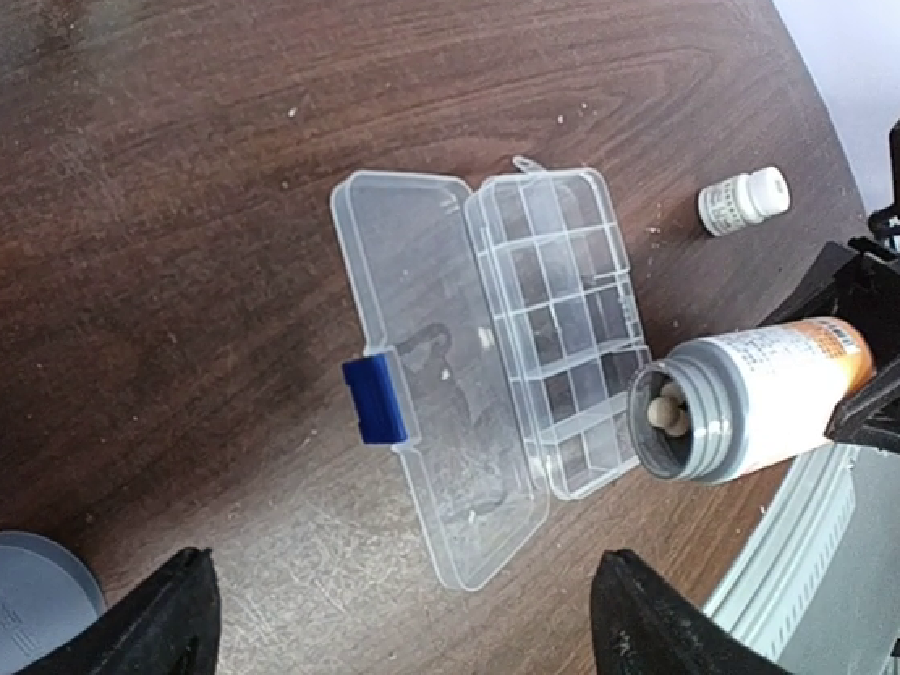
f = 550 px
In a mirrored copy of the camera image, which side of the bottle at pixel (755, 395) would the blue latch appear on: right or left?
right

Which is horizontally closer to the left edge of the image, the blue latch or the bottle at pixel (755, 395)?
the blue latch

